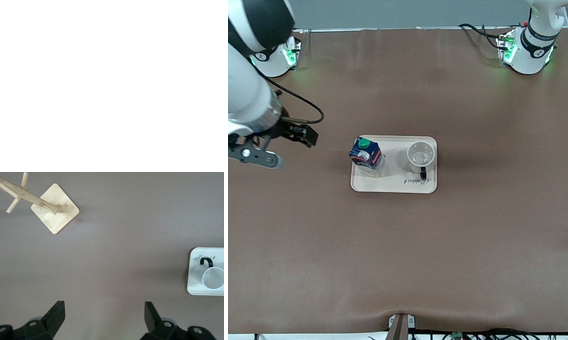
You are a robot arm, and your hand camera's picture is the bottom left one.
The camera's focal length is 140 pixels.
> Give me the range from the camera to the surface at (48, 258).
I'd say 637 mm.
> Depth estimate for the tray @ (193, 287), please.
Around 622 mm.
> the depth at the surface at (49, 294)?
About 661 mm from the camera.
